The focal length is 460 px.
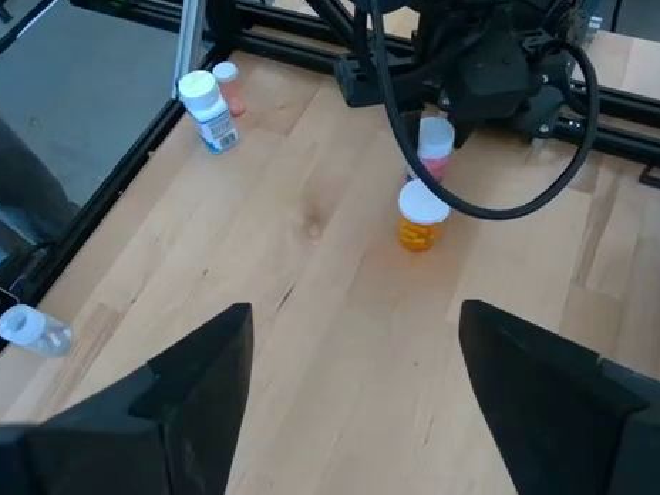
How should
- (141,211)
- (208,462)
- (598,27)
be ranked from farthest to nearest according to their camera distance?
(598,27) > (141,211) > (208,462)

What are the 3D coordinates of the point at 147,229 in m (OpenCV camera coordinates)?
(-0.199, -0.019, 0.492)

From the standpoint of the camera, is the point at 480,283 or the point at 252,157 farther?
the point at 252,157

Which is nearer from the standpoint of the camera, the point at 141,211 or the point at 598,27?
the point at 141,211

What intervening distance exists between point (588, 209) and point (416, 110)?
8.90 inches

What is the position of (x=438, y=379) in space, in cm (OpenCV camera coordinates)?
(9.4, 11.4, 39.9)

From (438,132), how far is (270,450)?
1.035ft

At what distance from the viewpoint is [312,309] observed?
0.437m

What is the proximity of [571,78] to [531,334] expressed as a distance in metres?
0.539

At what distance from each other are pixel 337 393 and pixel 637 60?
1.749ft

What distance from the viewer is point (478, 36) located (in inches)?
12.65

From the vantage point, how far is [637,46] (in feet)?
1.867

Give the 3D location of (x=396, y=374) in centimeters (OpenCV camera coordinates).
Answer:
(5.7, 11.1, 40.3)

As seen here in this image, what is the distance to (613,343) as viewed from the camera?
402 millimetres

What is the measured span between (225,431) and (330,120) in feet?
1.648

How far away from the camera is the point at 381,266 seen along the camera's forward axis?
1.486ft

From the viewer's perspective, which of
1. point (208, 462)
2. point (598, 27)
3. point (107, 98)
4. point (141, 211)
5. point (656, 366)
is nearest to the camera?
point (208, 462)

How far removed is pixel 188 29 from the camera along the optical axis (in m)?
0.555

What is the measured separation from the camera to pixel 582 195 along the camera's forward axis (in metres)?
0.475

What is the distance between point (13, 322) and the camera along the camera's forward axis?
38.1 centimetres

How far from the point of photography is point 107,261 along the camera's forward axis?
1.563 ft

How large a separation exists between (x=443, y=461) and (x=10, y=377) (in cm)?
40.1
